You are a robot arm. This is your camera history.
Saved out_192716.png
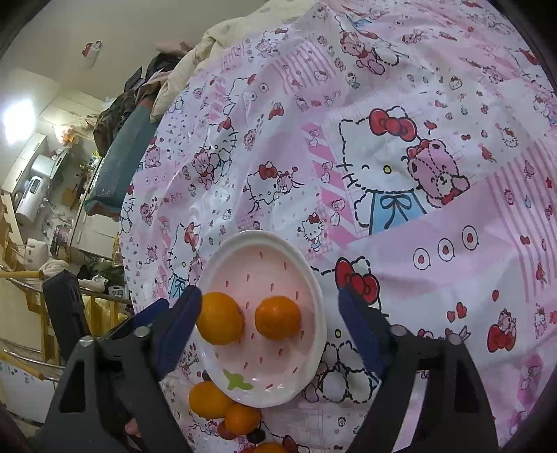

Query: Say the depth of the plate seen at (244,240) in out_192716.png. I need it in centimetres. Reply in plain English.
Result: The depth is 24.8 centimeters.
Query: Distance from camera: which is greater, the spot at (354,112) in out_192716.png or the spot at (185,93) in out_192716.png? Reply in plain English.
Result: The spot at (185,93) in out_192716.png is deeper.
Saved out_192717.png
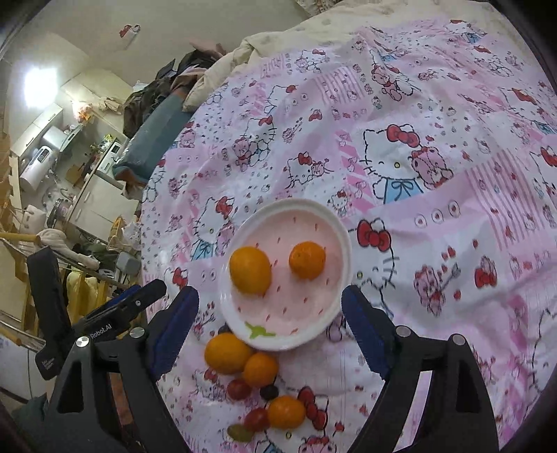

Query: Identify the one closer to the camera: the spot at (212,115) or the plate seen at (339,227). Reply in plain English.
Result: The closer one is the plate seen at (339,227).
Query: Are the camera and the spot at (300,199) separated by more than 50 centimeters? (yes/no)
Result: no
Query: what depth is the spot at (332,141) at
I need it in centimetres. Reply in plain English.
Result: 32.0 centimeters or so.
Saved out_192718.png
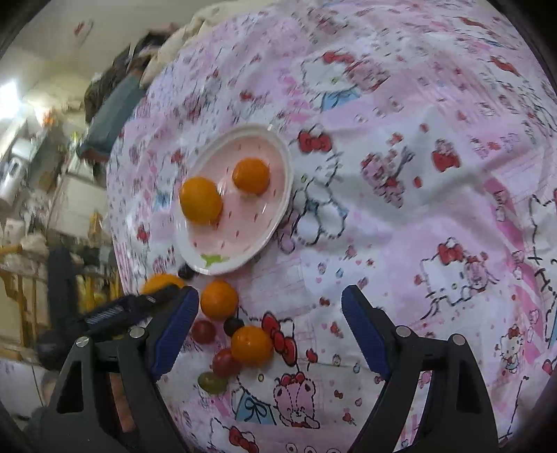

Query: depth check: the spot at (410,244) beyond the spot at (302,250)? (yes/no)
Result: no
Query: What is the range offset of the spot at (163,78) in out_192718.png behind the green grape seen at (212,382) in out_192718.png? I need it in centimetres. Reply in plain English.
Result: 28.0 centimeters.
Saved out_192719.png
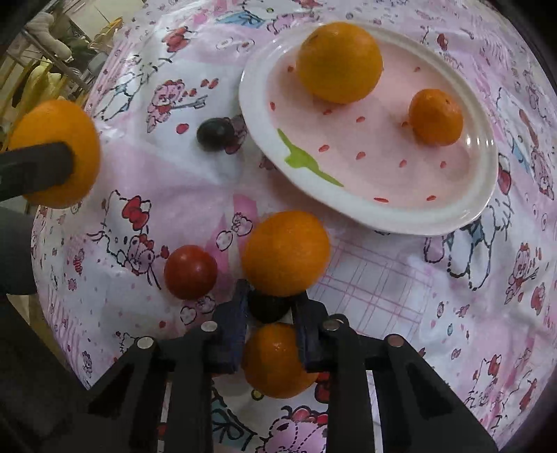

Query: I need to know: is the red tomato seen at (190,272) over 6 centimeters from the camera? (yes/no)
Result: yes
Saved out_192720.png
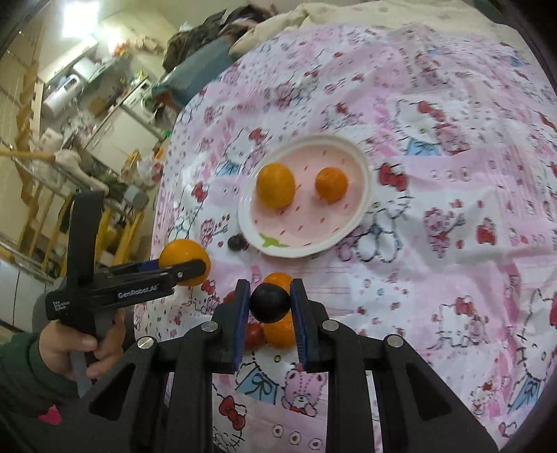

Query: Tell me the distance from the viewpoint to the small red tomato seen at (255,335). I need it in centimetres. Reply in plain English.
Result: Maybe 22.6 centimeters.
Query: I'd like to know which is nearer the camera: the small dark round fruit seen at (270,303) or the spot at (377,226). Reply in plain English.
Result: The small dark round fruit seen at (270,303) is nearer the lens.
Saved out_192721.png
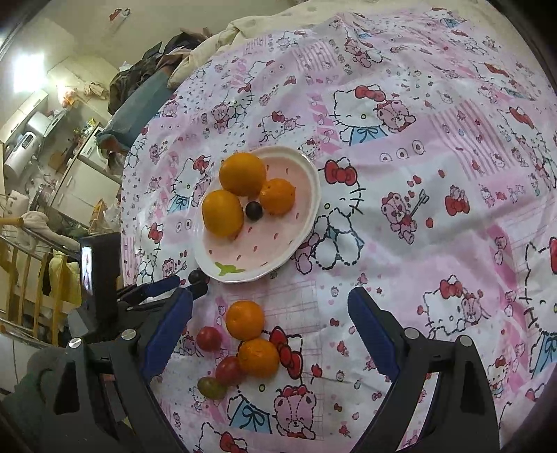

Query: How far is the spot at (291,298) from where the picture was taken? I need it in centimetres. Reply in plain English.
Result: Approximately 21.4 centimeters.
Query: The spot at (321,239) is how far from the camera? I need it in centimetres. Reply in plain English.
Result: Around 22.2 centimeters.
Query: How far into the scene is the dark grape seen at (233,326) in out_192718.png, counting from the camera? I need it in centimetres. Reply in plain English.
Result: Maybe 21.5 centimeters.
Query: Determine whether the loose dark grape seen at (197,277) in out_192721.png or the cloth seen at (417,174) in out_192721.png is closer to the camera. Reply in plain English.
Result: The nearer one is the cloth.
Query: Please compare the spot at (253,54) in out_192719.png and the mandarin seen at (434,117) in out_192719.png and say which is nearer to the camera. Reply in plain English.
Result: It's the mandarin seen at (434,117) in out_192719.png.
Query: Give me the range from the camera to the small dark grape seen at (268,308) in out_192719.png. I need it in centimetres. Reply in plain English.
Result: I'd estimate 10.8 centimeters.
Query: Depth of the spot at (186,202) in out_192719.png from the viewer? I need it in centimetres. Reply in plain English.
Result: About 13.2 centimeters from the camera.
